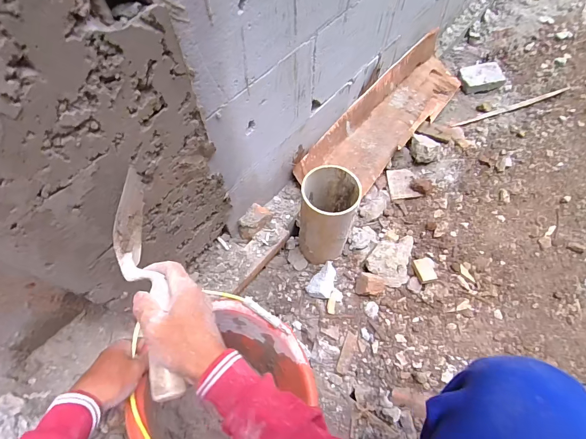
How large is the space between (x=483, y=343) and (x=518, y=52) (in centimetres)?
108.7

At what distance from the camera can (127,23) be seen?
1.075ft

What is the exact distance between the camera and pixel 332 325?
76.3 cm

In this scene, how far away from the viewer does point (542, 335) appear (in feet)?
2.486

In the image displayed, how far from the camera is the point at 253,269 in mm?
776

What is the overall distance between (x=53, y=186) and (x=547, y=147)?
1247mm

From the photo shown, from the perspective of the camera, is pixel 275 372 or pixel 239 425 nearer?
pixel 239 425

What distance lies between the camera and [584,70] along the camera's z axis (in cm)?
114.9

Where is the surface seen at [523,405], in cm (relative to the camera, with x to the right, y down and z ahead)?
(18.3, 14.8, 26.1)

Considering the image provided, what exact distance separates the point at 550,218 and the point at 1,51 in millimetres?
1140

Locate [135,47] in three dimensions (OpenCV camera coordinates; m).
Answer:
(-0.165, -0.180, 0.345)

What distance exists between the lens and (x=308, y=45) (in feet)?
1.983

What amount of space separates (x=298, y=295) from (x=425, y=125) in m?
0.656

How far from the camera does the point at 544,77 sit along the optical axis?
1137 mm

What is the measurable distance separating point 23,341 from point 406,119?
3.574 ft

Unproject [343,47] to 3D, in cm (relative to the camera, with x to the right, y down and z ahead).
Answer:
(10.8, -37.1, 71.2)

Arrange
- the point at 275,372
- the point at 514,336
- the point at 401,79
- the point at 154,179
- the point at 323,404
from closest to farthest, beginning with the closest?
the point at 154,179 → the point at 275,372 → the point at 323,404 → the point at 514,336 → the point at 401,79

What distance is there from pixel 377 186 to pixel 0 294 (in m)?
0.864

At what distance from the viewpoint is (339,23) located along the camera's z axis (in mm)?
643

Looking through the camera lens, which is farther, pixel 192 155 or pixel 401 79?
pixel 401 79

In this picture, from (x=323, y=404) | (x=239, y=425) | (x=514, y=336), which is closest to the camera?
(x=239, y=425)

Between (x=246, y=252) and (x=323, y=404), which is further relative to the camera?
(x=246, y=252)

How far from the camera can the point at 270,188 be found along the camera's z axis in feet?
2.749
